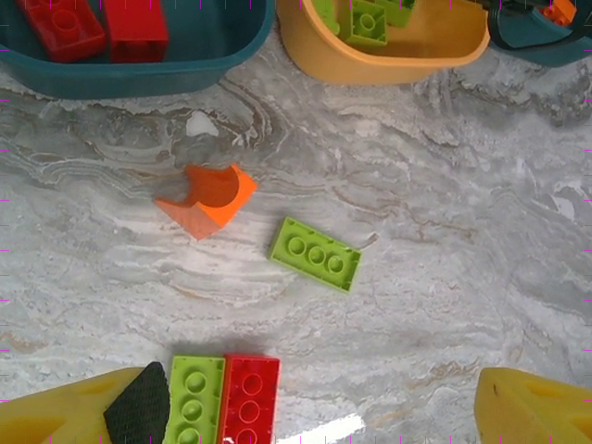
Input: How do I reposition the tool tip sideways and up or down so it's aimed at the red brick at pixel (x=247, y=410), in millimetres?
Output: left 42; down 145
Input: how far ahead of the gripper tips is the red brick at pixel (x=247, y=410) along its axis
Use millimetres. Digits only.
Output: 125
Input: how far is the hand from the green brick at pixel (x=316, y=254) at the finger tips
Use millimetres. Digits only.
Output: 224
